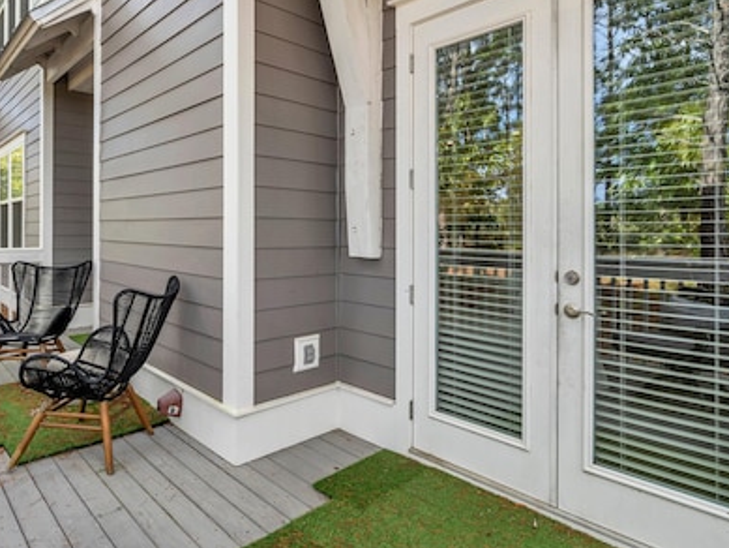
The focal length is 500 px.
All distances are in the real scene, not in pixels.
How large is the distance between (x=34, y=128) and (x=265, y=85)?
480cm

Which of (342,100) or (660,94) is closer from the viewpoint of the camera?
(660,94)

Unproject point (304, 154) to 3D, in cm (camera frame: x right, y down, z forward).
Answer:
(-37, -72, 292)

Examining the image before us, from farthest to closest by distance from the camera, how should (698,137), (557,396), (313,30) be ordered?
(313,30) → (557,396) → (698,137)

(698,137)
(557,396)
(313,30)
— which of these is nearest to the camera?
(698,137)

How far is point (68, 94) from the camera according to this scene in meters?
5.50

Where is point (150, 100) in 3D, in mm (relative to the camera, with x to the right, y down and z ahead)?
(-1575, -1271, 3373)

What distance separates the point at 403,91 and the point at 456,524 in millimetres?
2145

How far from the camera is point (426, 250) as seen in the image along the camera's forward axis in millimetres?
2798

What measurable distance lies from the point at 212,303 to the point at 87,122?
172 inches

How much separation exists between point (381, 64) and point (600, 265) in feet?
5.23

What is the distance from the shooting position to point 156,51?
3.26 m

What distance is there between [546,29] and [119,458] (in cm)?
307

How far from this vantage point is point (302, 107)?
2.88 metres

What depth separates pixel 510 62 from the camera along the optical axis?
94.7 inches

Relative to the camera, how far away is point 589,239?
226 cm

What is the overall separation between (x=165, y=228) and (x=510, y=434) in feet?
7.92

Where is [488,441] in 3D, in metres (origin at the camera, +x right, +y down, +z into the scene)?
(0.58, 0.81, 2.67)

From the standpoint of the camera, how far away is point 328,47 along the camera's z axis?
9.76ft

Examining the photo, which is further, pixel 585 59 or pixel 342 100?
pixel 342 100

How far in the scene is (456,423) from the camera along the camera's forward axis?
2775 mm

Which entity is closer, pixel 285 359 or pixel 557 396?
pixel 557 396

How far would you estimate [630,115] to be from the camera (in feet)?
6.95
